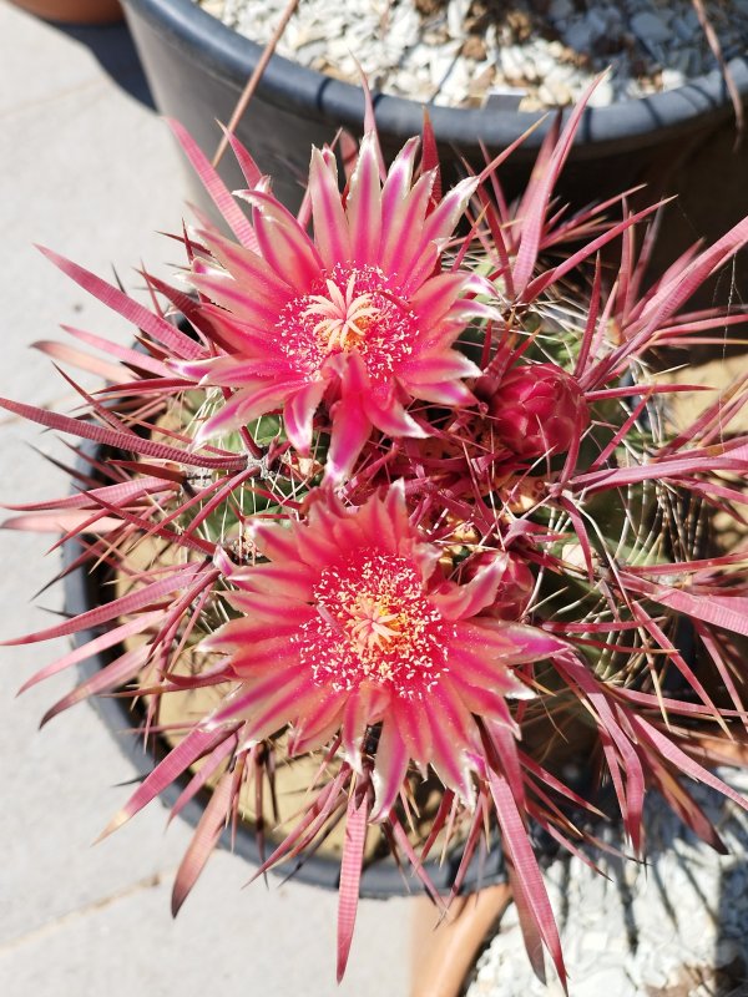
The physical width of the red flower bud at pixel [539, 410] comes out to 1.7 cm.
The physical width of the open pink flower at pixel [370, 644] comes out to 5.2 cm.
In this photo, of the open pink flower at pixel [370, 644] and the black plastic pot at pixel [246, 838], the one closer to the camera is the open pink flower.
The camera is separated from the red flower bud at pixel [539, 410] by 27.1 cm.
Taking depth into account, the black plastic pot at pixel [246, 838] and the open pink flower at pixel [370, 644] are 12.7 cm apart.
